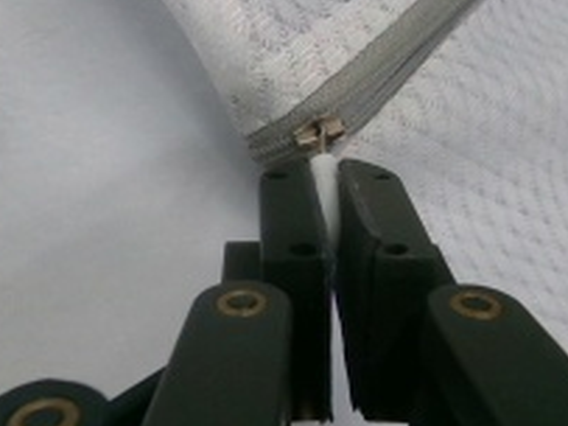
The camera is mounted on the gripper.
Q1. I'm trying to tell which is farther from the camera, the spot at pixel (216, 362) or the spot at pixel (505, 194).
A1. the spot at pixel (505, 194)

Q2. How far does the spot at pixel (524, 259) lie from the point of view of this shot?
A2. about 0.154 m

Q3. Any little metal zipper slider in view? Reply YES or NO.
A3. YES

